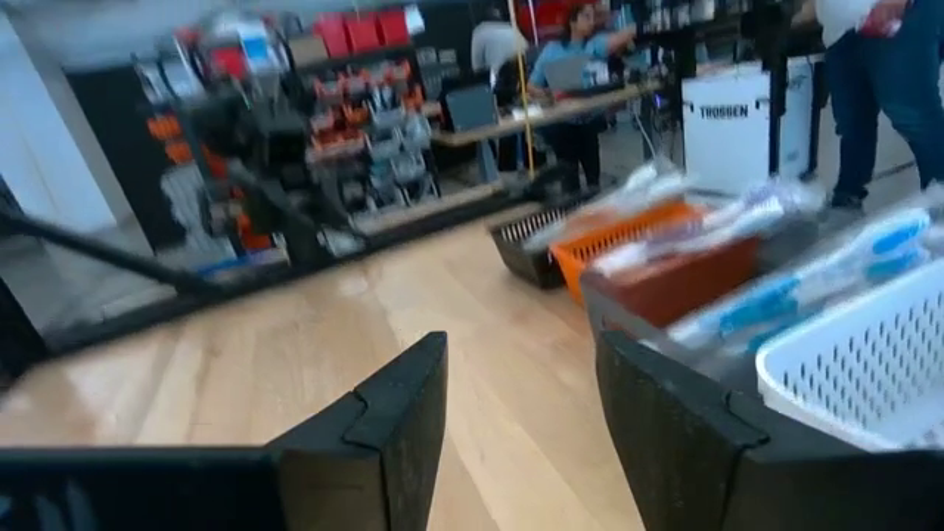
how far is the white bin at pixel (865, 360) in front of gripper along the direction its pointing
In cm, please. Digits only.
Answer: 11.9
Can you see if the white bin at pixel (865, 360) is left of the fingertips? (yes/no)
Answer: no
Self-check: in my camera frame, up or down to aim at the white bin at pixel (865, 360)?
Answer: down
